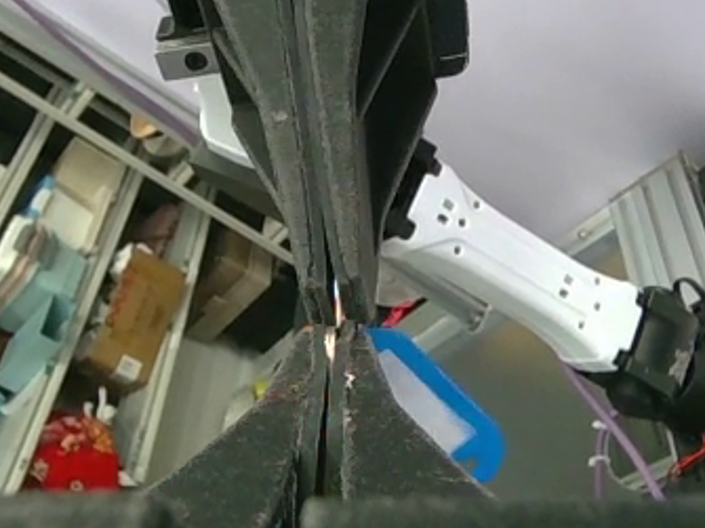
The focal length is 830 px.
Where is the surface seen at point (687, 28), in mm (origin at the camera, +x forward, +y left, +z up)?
(752, -312, 220)

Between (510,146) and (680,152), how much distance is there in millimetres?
179

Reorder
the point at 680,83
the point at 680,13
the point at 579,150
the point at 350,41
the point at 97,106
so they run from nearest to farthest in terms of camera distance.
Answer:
the point at 350,41 → the point at 680,13 → the point at 680,83 → the point at 579,150 → the point at 97,106

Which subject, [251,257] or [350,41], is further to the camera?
[251,257]

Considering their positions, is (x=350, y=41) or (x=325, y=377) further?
(x=350, y=41)

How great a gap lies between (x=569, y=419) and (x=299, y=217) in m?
0.703

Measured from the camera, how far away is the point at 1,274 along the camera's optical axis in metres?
2.232

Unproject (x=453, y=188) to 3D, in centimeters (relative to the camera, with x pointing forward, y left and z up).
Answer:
(54.3, -6.7, 5.0)

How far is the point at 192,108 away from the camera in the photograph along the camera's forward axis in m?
0.812

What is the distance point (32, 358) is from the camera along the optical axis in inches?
87.45

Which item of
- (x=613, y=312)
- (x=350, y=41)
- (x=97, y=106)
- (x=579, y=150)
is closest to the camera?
(x=350, y=41)

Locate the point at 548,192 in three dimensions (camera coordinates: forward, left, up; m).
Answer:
(0.914, -0.218, 0.080)

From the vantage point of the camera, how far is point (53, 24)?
76.5 cm

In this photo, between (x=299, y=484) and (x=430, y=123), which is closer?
(x=299, y=484)

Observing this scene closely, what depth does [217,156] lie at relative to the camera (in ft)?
1.644

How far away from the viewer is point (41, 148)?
2591 mm

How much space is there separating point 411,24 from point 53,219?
2.444 metres

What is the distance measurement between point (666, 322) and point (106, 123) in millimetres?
2392

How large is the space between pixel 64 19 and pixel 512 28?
420mm

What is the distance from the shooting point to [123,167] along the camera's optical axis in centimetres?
272.7

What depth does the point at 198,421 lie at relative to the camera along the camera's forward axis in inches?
106.64

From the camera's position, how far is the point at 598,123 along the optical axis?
0.838 metres

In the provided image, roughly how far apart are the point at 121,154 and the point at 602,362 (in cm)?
230.7
